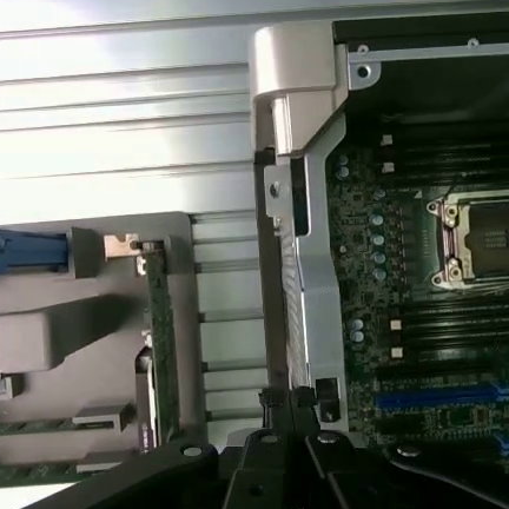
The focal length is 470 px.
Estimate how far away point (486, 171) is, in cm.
35.6
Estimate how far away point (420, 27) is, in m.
0.207
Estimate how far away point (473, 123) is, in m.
0.355
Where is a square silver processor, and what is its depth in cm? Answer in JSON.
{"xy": [495, 242], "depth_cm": 35.5}
